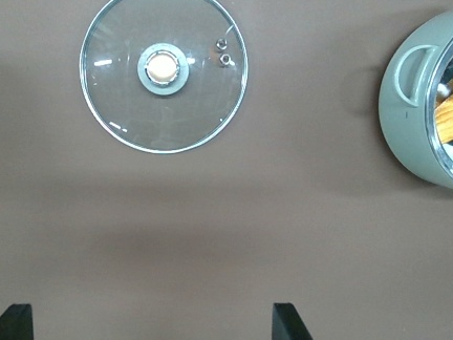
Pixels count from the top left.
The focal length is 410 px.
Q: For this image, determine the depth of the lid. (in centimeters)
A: Its depth is about 53.9 centimetres.
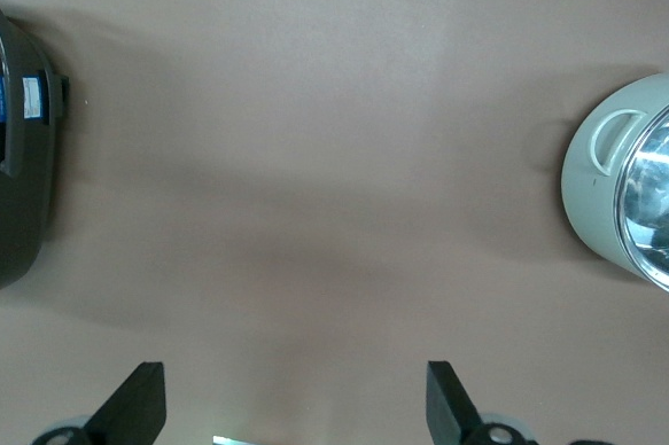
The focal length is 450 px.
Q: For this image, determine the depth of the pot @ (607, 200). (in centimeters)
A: Its depth is about 47.7 centimetres.
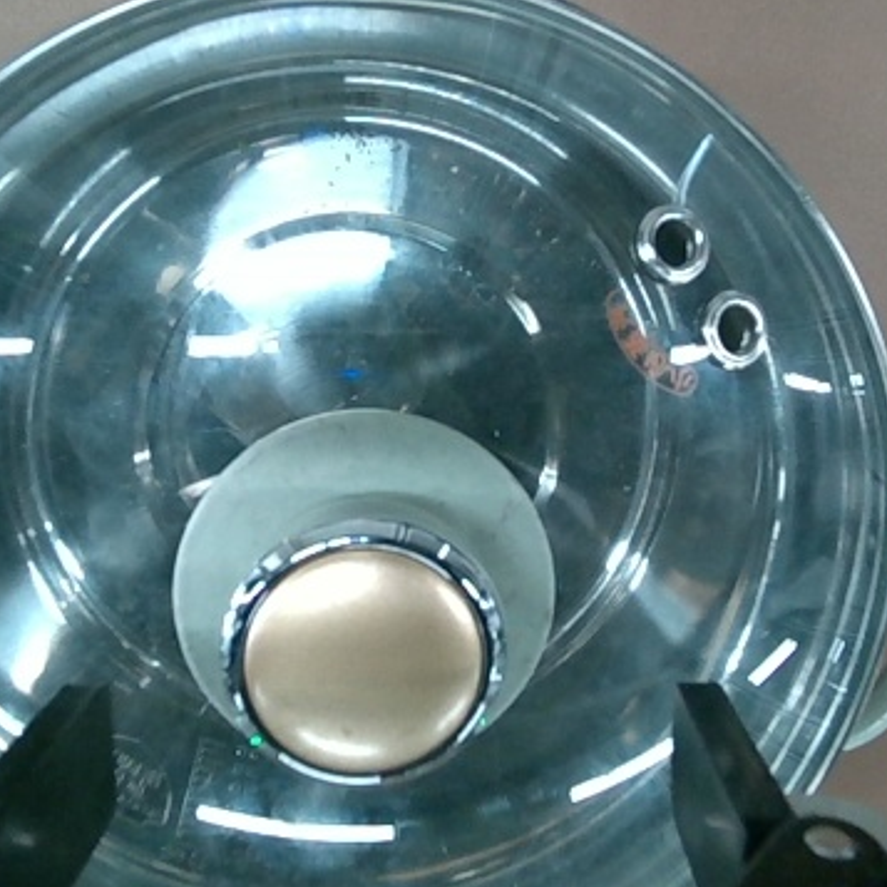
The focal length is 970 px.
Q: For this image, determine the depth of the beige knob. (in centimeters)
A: Its depth is about 15.1 centimetres.
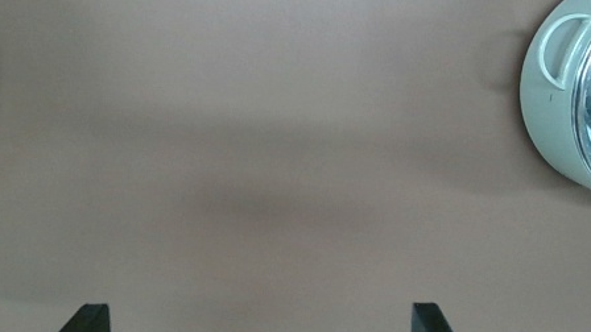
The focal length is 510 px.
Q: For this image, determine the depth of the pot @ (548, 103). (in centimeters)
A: Its depth is about 51.2 centimetres.
